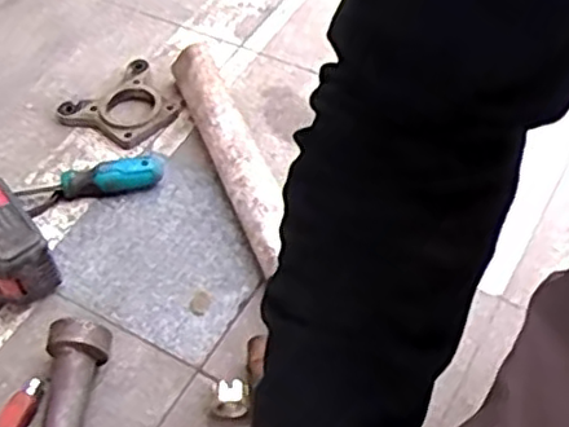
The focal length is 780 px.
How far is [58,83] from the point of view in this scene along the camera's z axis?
93.2 centimetres

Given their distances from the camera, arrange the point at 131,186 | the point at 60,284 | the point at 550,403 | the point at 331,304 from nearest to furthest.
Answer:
the point at 550,403 < the point at 331,304 < the point at 60,284 < the point at 131,186

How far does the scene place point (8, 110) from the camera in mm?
900

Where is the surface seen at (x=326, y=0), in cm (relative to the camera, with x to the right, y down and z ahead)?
(5.3, -27.5, 103.3)

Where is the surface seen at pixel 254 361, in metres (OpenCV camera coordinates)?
(-0.026, 0.126, 0.661)

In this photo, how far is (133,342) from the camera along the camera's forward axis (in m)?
0.701

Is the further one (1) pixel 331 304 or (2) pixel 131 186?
(2) pixel 131 186

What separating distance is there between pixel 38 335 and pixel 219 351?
167mm

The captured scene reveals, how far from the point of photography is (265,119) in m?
0.891

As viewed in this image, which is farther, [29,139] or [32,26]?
[32,26]

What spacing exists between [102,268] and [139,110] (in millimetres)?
219

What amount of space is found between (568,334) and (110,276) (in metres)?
0.526

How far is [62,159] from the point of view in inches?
33.38

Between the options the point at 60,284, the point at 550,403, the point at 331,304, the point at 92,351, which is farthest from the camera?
the point at 60,284

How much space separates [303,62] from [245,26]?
0.103 meters

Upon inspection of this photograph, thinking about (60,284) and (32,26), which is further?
(32,26)

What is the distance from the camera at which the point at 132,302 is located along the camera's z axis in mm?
731

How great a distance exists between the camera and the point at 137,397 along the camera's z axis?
2.186ft

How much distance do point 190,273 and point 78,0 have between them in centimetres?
49.6

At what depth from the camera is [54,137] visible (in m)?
0.871

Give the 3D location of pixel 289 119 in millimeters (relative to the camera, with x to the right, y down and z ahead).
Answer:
(4, -105, 888)

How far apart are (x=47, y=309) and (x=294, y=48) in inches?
17.90

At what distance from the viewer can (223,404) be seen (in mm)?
646
